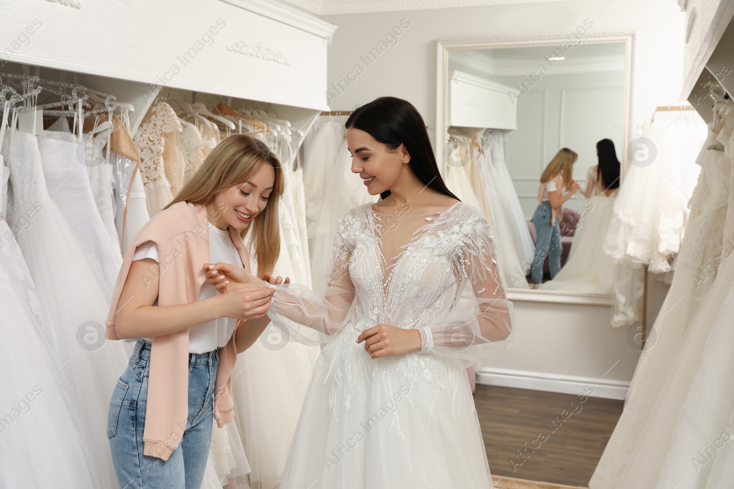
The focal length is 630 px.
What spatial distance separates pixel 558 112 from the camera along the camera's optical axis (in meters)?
4.13

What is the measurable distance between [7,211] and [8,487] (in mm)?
818

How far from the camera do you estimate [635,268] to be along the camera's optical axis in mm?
3875

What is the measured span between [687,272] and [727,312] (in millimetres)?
1056

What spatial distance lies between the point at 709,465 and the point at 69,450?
1545 mm

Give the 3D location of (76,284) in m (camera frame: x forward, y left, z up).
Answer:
(1.87, 0.87, -0.12)

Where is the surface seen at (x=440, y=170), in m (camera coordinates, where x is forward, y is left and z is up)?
(4.45, -0.52, 0.52)

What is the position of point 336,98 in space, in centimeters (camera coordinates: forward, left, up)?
(455, 22, 107)

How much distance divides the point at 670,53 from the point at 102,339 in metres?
3.61

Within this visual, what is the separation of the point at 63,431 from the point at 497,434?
2.46m

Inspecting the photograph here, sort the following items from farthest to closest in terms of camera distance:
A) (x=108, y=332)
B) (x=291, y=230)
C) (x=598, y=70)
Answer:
1. (x=598, y=70)
2. (x=291, y=230)
3. (x=108, y=332)

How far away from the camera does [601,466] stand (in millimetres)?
2529

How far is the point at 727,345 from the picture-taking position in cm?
142

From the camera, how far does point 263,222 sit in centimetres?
179

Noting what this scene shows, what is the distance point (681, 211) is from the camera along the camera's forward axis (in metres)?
3.66

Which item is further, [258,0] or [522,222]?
[522,222]

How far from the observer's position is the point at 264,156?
5.43 ft

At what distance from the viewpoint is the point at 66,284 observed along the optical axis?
1858mm

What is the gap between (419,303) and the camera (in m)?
1.67

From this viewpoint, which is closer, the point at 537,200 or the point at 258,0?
the point at 258,0

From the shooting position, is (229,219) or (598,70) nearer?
(229,219)

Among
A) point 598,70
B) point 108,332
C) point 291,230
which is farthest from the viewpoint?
point 598,70

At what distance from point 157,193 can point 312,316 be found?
1008 mm
